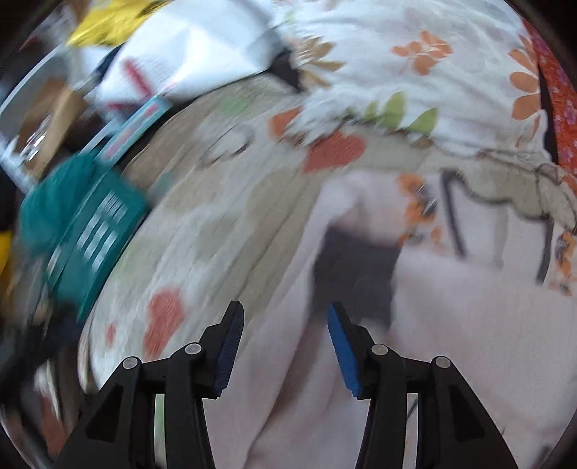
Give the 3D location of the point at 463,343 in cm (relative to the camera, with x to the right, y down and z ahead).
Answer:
(13.7, 7.3, 11.8)

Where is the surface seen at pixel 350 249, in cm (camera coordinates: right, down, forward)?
(6.0, 0.0, 19.8)

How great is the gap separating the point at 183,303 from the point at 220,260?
0.065m

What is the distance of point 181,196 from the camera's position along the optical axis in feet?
1.067

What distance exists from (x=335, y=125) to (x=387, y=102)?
86mm

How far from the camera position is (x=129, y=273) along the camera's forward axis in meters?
0.281

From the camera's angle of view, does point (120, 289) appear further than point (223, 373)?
Yes

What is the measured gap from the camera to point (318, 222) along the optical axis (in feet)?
0.738

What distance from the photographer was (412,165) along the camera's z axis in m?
0.212

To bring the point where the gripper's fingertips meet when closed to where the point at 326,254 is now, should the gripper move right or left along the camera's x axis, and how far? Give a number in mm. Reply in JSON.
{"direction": "right", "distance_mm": 38}

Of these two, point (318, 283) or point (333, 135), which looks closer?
point (318, 283)

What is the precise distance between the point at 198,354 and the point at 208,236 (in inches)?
8.19

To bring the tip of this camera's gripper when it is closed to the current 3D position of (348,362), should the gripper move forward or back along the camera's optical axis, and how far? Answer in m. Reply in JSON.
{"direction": "back", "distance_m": 0.053}

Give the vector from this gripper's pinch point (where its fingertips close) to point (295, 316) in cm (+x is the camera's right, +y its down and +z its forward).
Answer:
(0.9, 2.2, 5.6)

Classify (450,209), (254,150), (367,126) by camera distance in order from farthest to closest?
1. (254,150)
2. (367,126)
3. (450,209)

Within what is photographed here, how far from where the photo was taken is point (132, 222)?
12.61 inches

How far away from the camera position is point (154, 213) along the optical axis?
0.330 meters

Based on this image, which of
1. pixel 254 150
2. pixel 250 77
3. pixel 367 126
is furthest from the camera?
pixel 250 77

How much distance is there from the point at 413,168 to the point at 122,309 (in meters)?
0.423

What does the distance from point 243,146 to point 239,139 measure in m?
0.031

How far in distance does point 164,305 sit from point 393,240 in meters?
0.260

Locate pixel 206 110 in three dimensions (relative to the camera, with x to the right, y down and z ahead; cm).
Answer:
(-18.4, -32.5, 42.6)

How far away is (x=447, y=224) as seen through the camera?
0.169 metres

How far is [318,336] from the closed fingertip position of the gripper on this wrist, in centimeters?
5.9

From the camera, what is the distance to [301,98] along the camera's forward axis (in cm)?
37.7

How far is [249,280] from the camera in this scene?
218 mm

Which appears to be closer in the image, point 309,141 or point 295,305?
point 295,305
